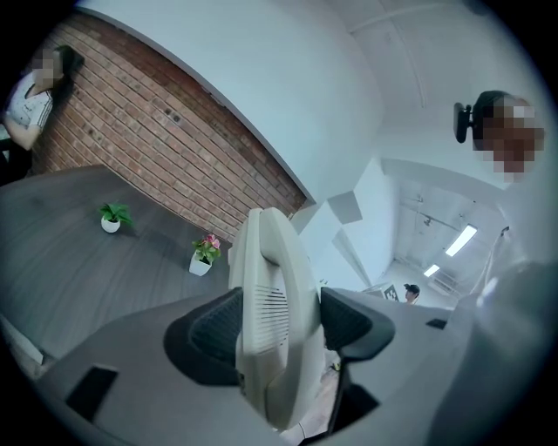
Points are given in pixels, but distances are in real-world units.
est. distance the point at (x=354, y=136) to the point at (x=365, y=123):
27.6 centimeters
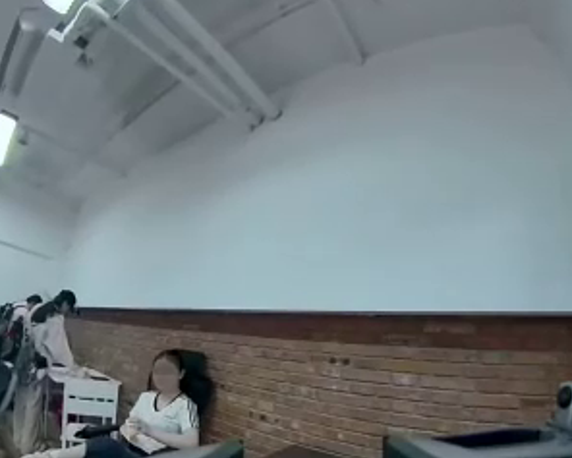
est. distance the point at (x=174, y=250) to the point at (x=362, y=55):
186.0 centimeters
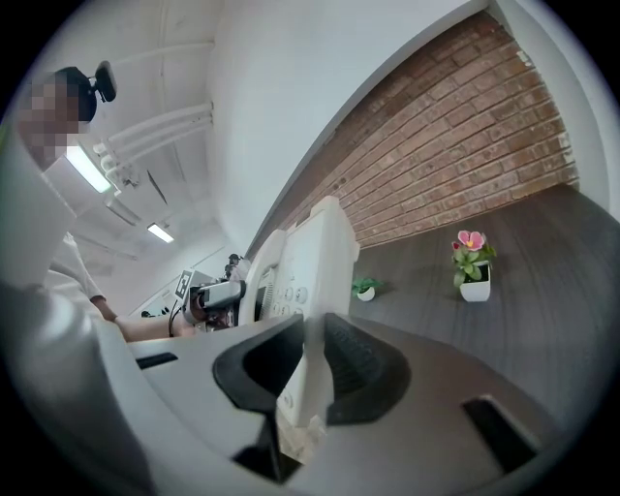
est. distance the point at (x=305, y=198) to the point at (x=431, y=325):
106.3 centimeters
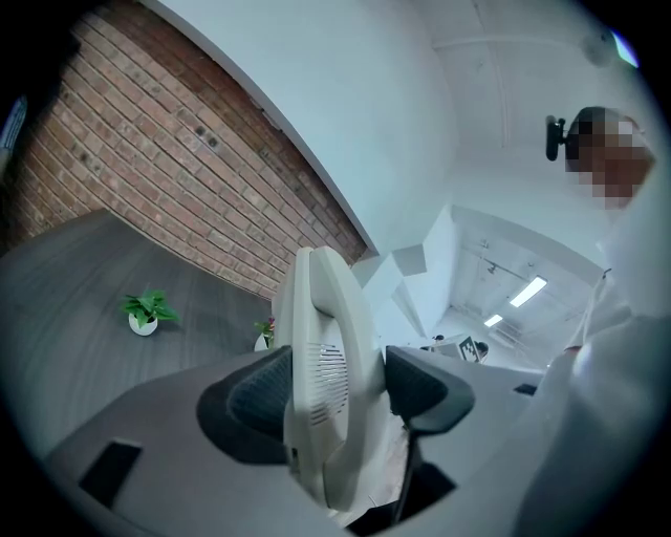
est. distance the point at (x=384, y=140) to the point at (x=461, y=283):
420.1 centimeters
